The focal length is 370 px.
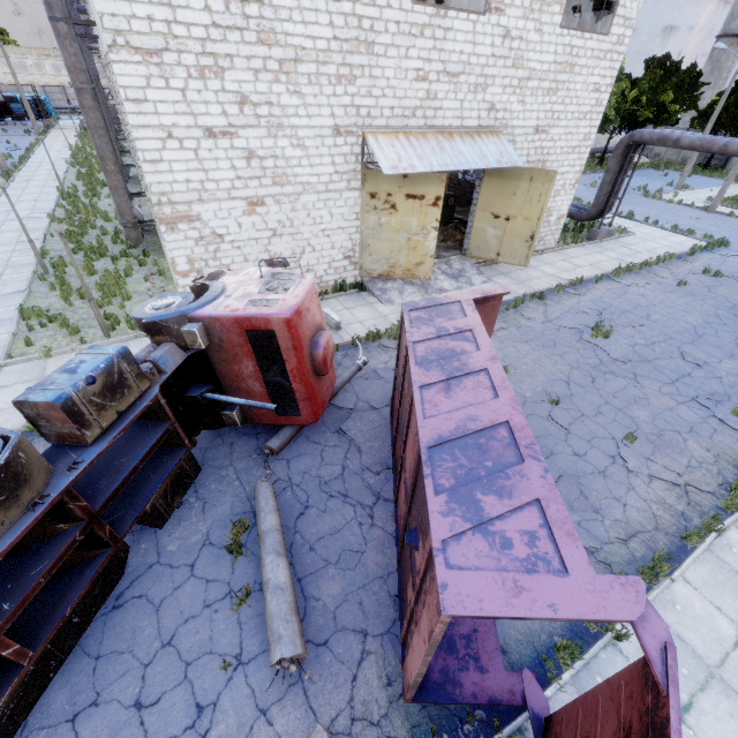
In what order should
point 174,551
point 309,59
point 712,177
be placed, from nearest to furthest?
point 174,551, point 309,59, point 712,177

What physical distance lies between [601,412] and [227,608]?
958cm

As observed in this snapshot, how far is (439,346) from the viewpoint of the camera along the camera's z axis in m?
6.23

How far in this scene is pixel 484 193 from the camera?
50.3ft

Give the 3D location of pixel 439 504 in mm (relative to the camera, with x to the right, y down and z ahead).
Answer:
(738, 1411, 3842)

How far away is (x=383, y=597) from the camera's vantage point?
236 inches

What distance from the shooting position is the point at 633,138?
1805 cm

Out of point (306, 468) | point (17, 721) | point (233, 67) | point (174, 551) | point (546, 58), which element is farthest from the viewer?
point (546, 58)

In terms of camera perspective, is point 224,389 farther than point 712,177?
No

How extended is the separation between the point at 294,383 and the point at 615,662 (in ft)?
22.5

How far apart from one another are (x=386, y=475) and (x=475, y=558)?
4406 millimetres

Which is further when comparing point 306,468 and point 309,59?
point 309,59

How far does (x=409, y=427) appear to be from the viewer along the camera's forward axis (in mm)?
5758

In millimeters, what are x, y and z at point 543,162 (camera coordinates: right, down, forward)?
(7693, -9115, 16250)

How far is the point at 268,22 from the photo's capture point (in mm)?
9219

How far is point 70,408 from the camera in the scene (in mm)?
5086

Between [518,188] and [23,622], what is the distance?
58.8ft

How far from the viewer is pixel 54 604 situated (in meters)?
4.95

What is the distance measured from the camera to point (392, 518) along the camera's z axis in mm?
7090

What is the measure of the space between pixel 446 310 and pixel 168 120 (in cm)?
861

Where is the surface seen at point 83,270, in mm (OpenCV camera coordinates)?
(-11493, -3970, 14859)

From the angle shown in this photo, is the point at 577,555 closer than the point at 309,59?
Yes

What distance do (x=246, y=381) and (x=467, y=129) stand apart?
1235 cm
